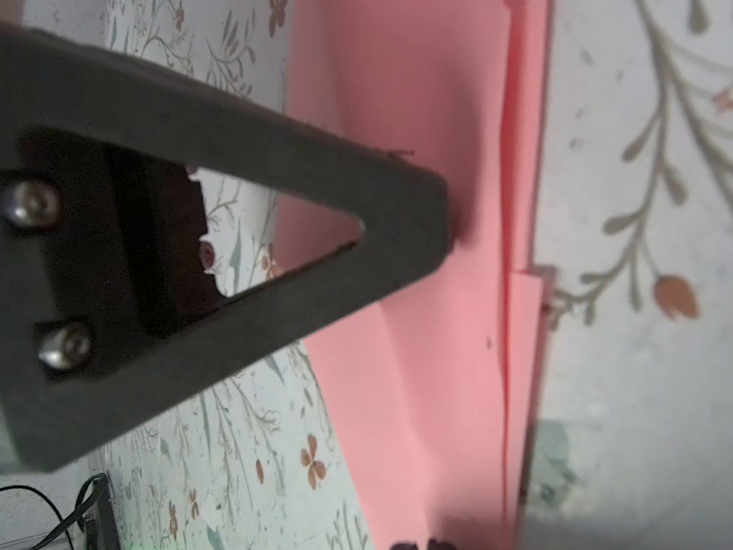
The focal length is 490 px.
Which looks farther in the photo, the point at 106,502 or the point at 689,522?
the point at 106,502

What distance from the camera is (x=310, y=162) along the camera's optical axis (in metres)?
0.080

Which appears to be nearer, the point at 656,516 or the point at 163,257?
the point at 656,516

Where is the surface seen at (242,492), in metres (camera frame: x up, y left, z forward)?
(-0.079, 0.046, 0.191)

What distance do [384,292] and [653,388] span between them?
4.5 centimetres

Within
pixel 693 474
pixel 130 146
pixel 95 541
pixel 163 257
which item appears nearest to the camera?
pixel 693 474

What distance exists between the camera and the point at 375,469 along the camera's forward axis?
0.375 feet

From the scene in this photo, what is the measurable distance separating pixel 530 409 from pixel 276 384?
0.341 feet

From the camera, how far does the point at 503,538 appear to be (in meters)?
0.081

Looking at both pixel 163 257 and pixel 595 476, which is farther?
pixel 163 257

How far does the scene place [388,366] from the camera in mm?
111

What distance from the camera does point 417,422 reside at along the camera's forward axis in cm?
10.0

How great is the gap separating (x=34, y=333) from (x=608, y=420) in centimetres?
8.7

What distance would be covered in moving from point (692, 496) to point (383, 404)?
0.067 metres

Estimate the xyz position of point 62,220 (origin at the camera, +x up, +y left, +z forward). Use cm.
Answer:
(0.8, 4.6, 8.1)

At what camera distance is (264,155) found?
8.0 cm

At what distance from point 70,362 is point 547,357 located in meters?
0.076

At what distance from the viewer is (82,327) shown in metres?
0.085

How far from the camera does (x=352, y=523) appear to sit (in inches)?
4.91

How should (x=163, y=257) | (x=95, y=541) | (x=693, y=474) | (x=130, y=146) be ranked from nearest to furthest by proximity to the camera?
(x=693, y=474), (x=130, y=146), (x=163, y=257), (x=95, y=541)

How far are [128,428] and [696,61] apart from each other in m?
0.098

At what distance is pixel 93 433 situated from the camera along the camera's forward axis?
8.3cm

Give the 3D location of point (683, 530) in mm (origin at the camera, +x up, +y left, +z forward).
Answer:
(-31, -42, 58)
